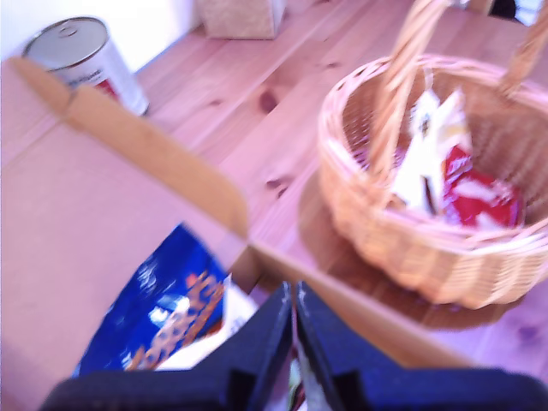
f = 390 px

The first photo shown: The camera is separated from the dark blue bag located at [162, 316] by 250 millimetres.
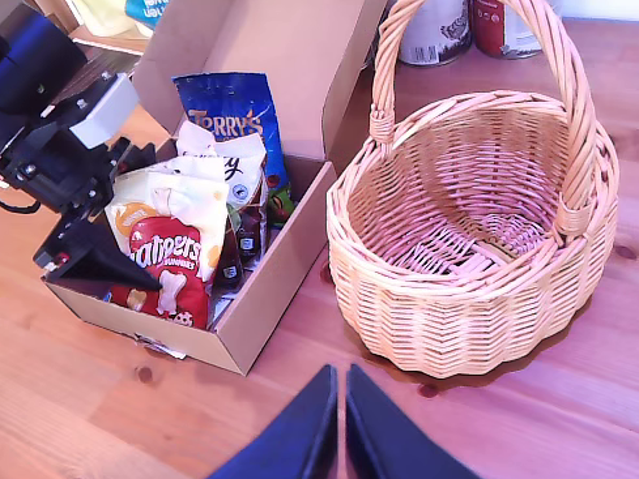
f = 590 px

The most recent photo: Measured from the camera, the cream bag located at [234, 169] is 543 millimetres away.
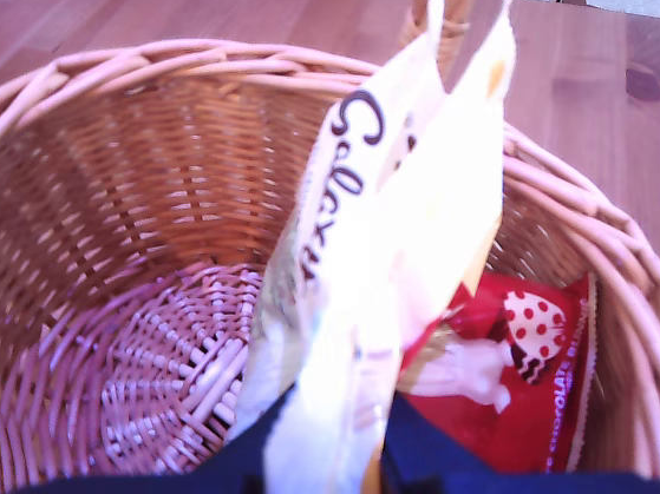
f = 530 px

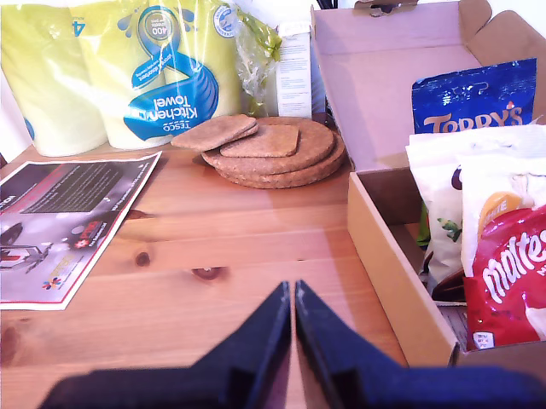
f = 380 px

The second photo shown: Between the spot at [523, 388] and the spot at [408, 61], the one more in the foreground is the spot at [523, 388].
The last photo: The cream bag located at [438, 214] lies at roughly 286 millimetres from the camera.
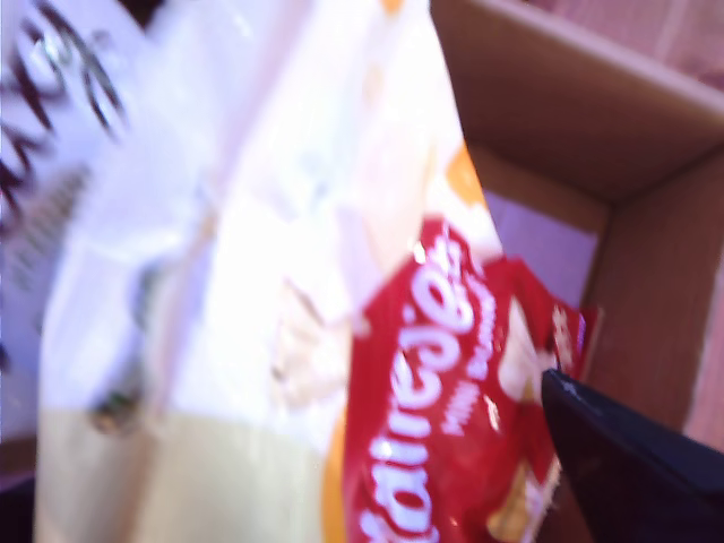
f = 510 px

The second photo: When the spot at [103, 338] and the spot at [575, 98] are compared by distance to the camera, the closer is the spot at [575, 98].
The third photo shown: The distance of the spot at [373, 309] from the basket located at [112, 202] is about 161 millimetres.
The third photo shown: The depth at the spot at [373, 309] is 87 millimetres.
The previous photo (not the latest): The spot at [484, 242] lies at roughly 259 millimetres from the camera.
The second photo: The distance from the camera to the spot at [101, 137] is 439 millimetres.
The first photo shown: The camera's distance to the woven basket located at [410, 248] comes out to 277 millimetres.
